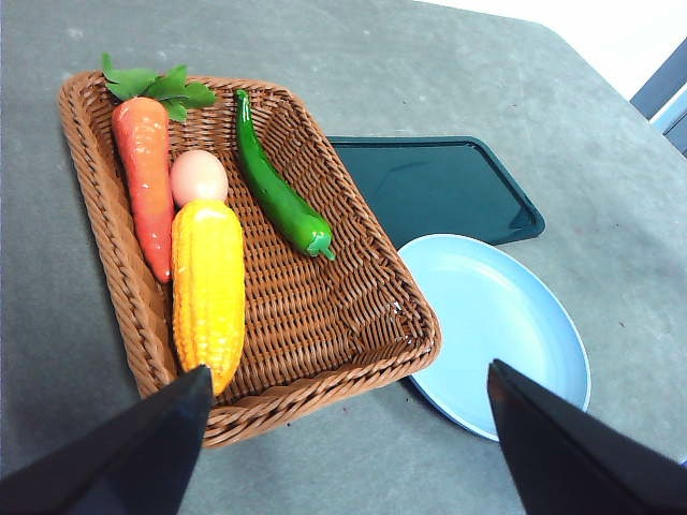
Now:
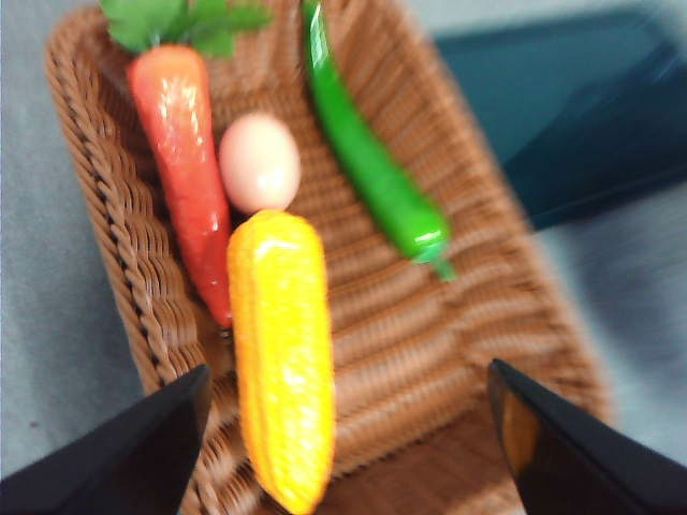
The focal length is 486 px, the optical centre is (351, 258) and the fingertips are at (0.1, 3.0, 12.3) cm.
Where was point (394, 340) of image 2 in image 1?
[293, 310]
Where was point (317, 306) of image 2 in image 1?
[237, 256]
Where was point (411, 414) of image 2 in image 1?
[305, 359]
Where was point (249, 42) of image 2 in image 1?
[196, 117]
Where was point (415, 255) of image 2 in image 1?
[308, 245]
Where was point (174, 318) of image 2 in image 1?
[133, 267]
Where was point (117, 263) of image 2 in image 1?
[101, 216]
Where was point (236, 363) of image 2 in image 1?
[174, 290]
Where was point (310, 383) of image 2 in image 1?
[230, 300]
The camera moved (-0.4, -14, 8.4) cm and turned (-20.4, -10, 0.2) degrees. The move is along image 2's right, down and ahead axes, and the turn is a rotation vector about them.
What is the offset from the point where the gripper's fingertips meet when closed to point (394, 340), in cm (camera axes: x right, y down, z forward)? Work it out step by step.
Match in image 1: (293, 310)
Lens distortion: small
Without the rotation = (293, 310) rotated by (20.4, 10, -0.2) degrees = (379, 134)
Disparity in y = 134 - 340 = -206 px
Pixels from centre = 134 - 258 = -124 px
Depth = (focal length · move down - pixels from centre · move ahead) / disparity = (486 · (-14) - (-124) · 8.4) / (-206) = (-6804 - (-1041.6)) / (-206) = -5762.4 / (-206) = 28.0 cm
Right of the camera = (x - centre x) · depth / focal length = (394 - 351) · 28.0 / 486 = 2.5 cm
Down from the camera = (y - centre y) · depth / focal length = (340 - 258) · 28.0 / 486 = 4.7 cm
From the fingertips = (right, down, depth) - fingertips = (2.5, 4.7, 28.0) - (0.1, 3.0, 12.3) = (2.4, 1.7, 15.7) cm
If I closed now, would that point be between the fingertips? no
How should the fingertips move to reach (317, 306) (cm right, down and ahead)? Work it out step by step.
Match in image 1: (237, 256)
Lens distortion: small
Without the rotation = (237, 256) rotated by (20.4, 10, -0.2) degrees = (320, 77)
Disparity in y = 77 - 306 = -229 px
Pixels from centre = 77 - 258 = -181 px
Depth = (focal length · move down - pixels from centre · move ahead) / disparity = (486 · (-14) - (-181) · 8.4) / (-229) = (-6804 - (-1520.4)) / (-229) = -5283.6 / (-229) = 23.1 cm
Right of the camera = (x - centre x) · depth / focal length = (317 - 351) · 23.1 / 486 = -1.6 cm
Down from the camera = (y - centre y) · depth / focal length = (306 - 258) · 23.1 / 486 = 2.3 cm
From the fingertips = (right, down, depth) - fingertips = (-1.6, 2.3, 23.1) - (0.1, 3.0, 12.3) = (-1.7, -0.7, 10.8) cm
If I closed now, would that point be between the fingertips? no
